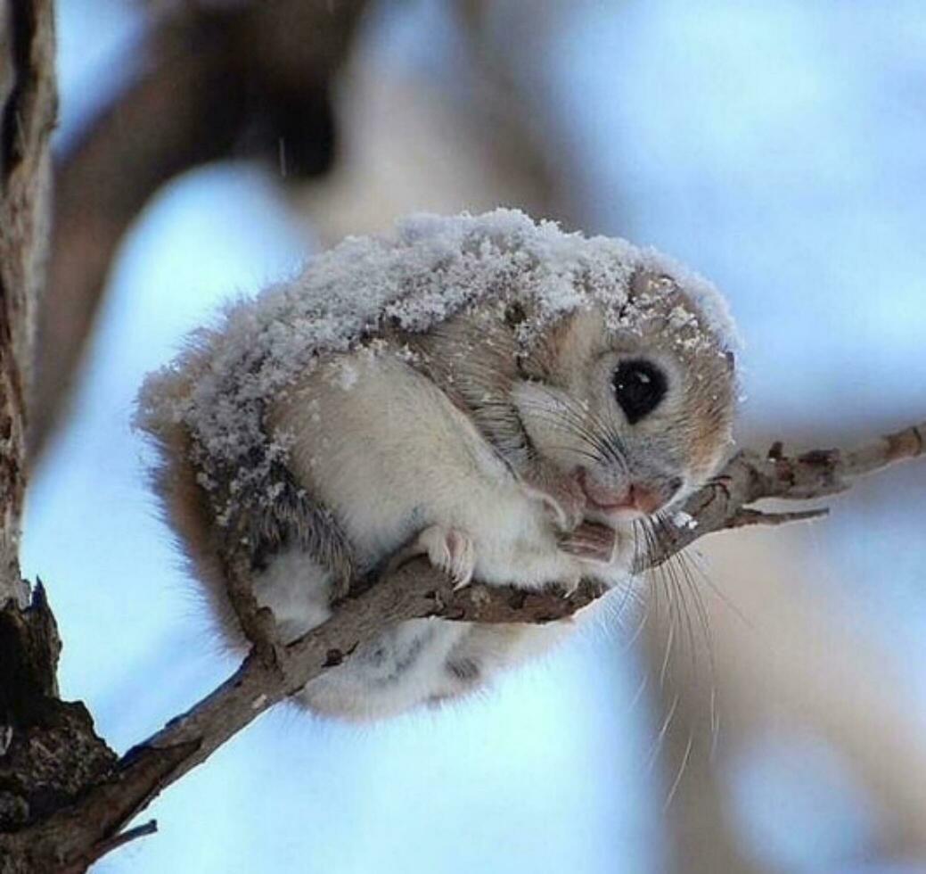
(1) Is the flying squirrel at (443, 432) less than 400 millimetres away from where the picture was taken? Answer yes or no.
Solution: no
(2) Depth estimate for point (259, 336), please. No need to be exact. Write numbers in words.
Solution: five hundred thirty-six millimetres
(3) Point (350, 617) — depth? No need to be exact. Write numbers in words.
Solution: four hundred eighty-four millimetres
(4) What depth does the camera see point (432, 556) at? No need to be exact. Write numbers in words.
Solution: five hundred twelve millimetres
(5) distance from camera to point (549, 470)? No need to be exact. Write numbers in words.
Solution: five hundred fifty-three millimetres
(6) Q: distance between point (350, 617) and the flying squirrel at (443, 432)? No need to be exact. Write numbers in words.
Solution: sixty-seven millimetres
